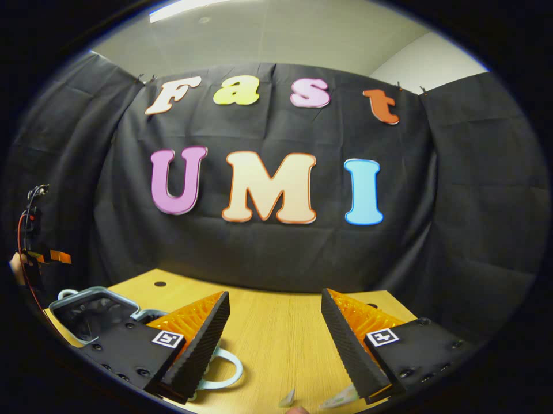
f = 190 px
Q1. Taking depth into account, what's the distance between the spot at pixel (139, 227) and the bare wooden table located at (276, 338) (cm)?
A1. 79.1 cm

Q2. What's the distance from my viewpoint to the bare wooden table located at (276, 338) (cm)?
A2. 40.1 cm

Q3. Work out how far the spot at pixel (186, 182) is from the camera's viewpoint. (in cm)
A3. 69.2 cm

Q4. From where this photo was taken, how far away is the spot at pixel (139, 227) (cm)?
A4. 70.0 cm

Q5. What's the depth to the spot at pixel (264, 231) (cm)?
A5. 70.6 cm

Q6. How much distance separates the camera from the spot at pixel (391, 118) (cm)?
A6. 73.7 cm

